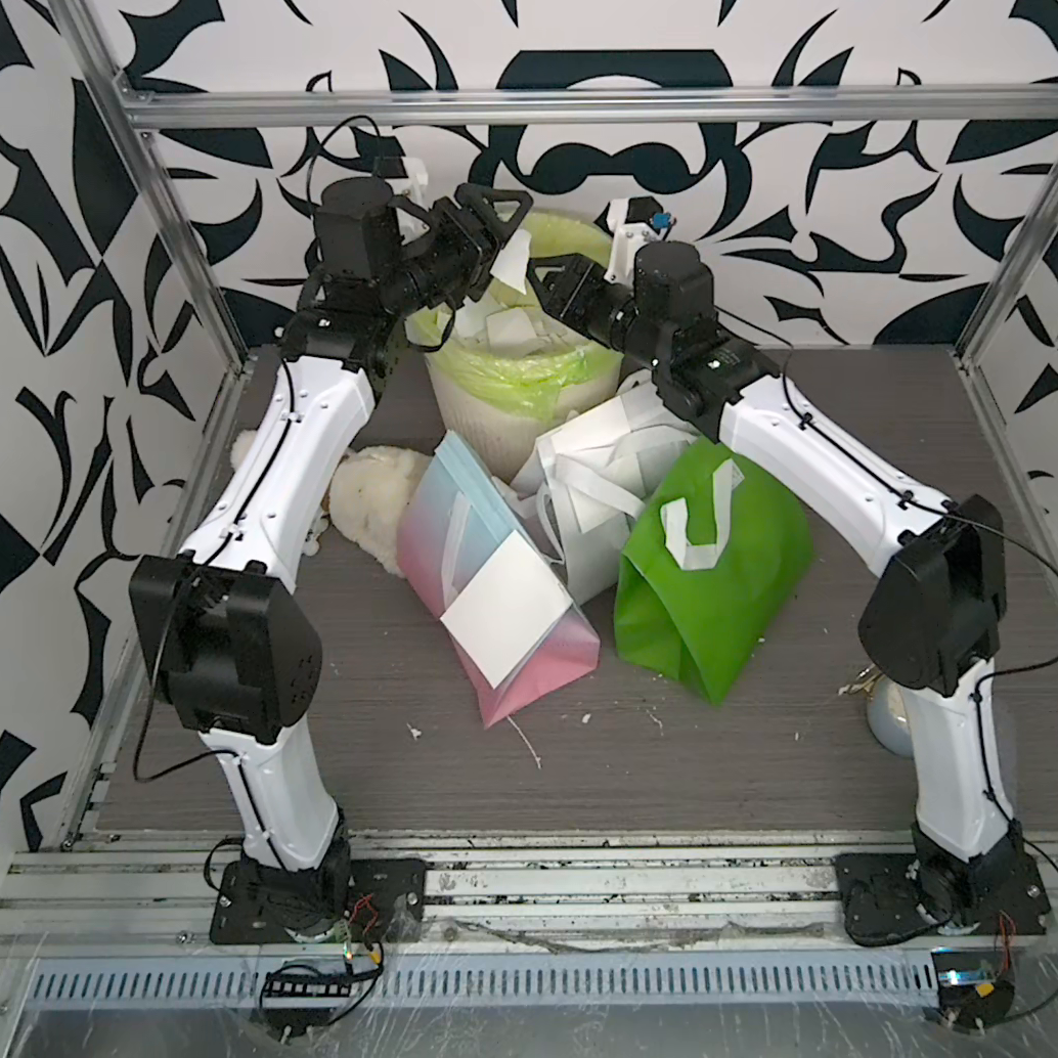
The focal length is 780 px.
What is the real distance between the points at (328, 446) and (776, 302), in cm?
86.6
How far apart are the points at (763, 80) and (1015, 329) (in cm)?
56.5
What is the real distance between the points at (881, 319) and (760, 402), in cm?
72.5
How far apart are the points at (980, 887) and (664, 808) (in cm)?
29.7
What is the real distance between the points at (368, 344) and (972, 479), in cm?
91.8
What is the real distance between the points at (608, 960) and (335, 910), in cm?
25.6
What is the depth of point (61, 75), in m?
0.896
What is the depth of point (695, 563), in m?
0.781
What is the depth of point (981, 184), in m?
1.076
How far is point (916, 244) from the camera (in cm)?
114.3
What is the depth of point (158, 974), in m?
0.713
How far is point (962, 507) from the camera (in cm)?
54.9
